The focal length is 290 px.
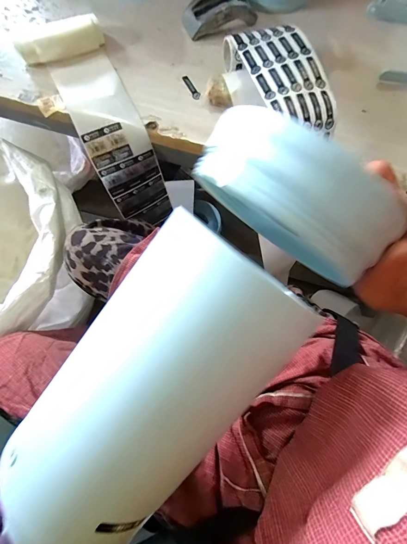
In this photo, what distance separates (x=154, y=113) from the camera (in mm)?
475

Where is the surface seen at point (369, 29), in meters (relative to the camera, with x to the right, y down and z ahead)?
(0.307, -0.446, 0.538)

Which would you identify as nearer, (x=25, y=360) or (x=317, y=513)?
(x=317, y=513)

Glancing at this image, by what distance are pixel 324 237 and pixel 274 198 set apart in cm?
3.7

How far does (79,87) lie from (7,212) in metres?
0.29

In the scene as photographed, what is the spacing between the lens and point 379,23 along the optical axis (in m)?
0.54

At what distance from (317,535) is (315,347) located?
0.736 feet

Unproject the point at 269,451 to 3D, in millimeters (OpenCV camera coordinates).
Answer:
(81, 218, 356)

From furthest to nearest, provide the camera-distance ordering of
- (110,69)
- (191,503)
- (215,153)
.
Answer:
(110,69), (191,503), (215,153)

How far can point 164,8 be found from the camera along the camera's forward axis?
0.54 m

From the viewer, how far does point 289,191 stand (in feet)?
0.55

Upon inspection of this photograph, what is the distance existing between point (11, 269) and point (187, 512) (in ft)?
1.71

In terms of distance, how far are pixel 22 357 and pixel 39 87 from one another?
1.407ft

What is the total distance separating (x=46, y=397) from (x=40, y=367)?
0.14 m

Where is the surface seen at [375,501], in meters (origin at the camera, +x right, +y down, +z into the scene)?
(0.108, 0.144, 0.183)

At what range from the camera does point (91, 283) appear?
461 mm

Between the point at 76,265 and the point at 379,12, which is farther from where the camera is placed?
the point at 379,12

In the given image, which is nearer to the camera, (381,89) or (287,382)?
(287,382)

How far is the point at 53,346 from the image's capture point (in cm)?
43.4

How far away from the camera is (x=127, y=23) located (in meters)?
0.52

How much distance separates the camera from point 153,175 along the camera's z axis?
1.727 ft

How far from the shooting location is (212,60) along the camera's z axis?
19.89 inches

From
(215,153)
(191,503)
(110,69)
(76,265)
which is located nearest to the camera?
(215,153)
